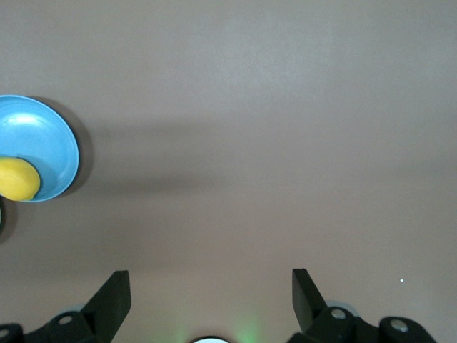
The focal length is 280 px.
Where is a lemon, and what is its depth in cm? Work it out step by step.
Location: (16, 179)
Endpoints: (20, 158), (20, 201)
Size in pixels = 201 - 158 = 43 px
True size ≈ 7.6 cm
Depth = focal length * true size / size in pixels = 280 * 7.6 / 43 = 49.5 cm
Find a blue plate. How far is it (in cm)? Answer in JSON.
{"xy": [40, 136], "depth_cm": 50.8}
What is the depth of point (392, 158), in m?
0.569
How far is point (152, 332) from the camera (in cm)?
64.9
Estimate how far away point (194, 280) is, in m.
0.618
